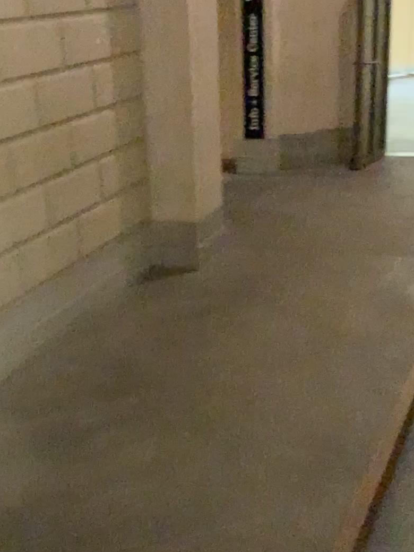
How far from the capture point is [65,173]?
4.97 metres

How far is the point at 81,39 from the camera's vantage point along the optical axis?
5017mm

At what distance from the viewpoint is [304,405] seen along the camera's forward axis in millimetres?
4055

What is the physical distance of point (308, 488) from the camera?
3.39 m

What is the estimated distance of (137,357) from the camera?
183 inches

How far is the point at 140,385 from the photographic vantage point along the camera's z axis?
4314 millimetres

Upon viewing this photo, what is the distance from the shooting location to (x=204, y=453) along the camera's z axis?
3.66 meters

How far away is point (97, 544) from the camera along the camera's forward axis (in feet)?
10.0
